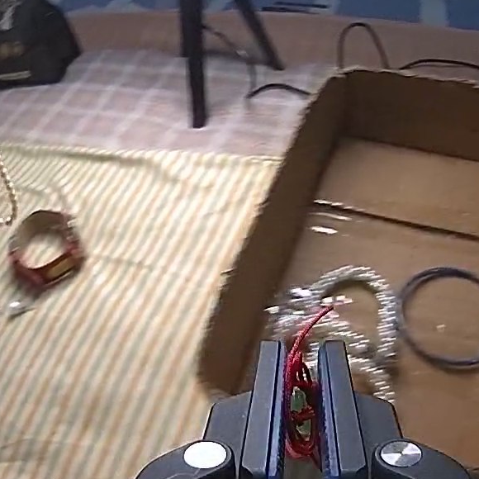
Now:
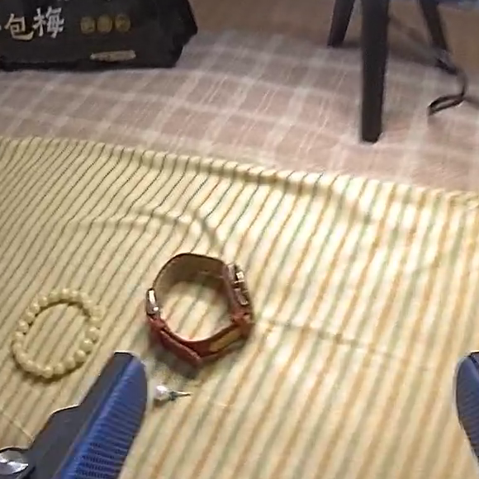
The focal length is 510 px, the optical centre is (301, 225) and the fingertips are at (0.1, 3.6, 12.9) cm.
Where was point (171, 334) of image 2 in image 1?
[22, 265]
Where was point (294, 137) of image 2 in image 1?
[137, 126]
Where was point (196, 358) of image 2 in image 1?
[41, 283]
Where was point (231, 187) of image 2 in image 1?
[83, 165]
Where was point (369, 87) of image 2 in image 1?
[195, 84]
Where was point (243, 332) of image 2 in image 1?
[75, 264]
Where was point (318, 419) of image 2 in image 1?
[117, 321]
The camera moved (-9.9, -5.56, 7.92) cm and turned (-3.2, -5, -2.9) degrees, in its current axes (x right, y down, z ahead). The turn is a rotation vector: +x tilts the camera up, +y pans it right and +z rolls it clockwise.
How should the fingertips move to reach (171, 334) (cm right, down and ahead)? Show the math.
Same point in image 1: (22, 265)
Lens distortion: noticeable, but triangulation still works here
With the camera's turn undone = (22, 265) rotated by (3.2, 5, 2.9) degrees = (77, 223)
Disparity in y = 223 - 334 = -111 px
Pixels from centre = 223 - 225 = -2 px
Depth = (focal length * move down - pixels from centre * move ahead) / disparity = (510 * (-5.56) - (-2) * 7.92) / (-111) = (-2835.6 - (-15.84)) / (-111) = -2819.76 / (-111) = 25.4 cm
Right of the camera: about -6.7 cm
Down from the camera: about 5.7 cm
Offset = (right, down, depth) - fingertips = (-6.7, 5.7, 25.4) - (0.1, 3.6, 12.9) = (-6.8, 2.1, 12.5) cm
Would closing now pinch that exact spot? no
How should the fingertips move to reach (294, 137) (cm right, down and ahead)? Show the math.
Same point in image 1: (137, 126)
Lens distortion: too large to triangulate
Depth: about 36.0 cm
Right of the camera = (x - centre x) * depth / focal length = (294 - 301) * 36.0 / 510 = -0.5 cm
Down from the camera = (y - centre y) * depth / focal length = (137 - 225) * 36.0 / 510 = -6.2 cm
Offset = (right, down, depth) - fingertips = (-0.5, -6.2, 36.0) - (0.1, 3.6, 12.9) = (-0.6, -9.8, 23.1) cm
Would closing now pinch that exact spot? no
